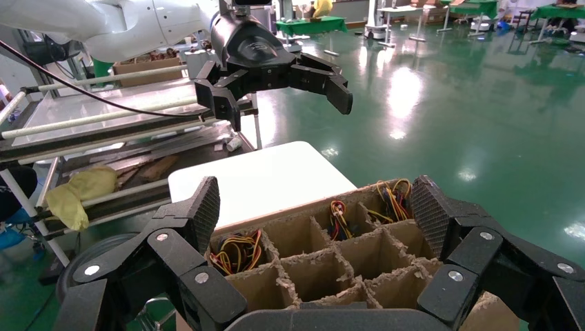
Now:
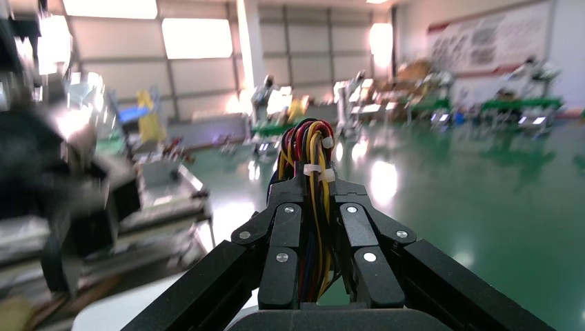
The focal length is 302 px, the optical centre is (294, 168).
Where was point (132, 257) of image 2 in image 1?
[182, 141]
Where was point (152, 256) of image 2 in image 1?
[200, 142]
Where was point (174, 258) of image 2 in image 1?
[219, 145]
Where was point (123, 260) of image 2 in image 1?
[174, 143]
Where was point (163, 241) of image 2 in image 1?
[206, 130]
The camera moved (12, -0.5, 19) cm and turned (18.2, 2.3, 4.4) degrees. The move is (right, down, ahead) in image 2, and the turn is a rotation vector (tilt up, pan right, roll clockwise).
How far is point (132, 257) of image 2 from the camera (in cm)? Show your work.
In image 1: (182, 141)
Lens distortion: small
Corrected for the turn = (182, 141) rotated by (-18.2, -2.3, -4.4) degrees = (167, 248)
Shift in x = 167 - 132 = 35 px
Pixels from centre = 167 - 294 = -127 px
Depth = (focal length * move right - pixels from centre * move ahead) / shift = (302 * 12 - (-127) * 19) / 35 = (3624 - (-2413)) / 35 = 6037 / 35 = 172.5 cm
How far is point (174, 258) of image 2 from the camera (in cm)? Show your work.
In image 1: (219, 145)
Lens distortion: small
Corrected for the turn = (219, 145) rotated by (-18.2, -2.3, -4.4) degrees = (206, 249)
Shift in x = 206 - 174 = 32 px
Pixels from centre = 206 - 294 = -88 px
Depth = (focal length * move right - pixels from centre * move ahead) / shift = (302 * 12 - (-88) * 19) / 32 = (3624 - (-1672)) / 32 = 5296 / 32 = 165.5 cm
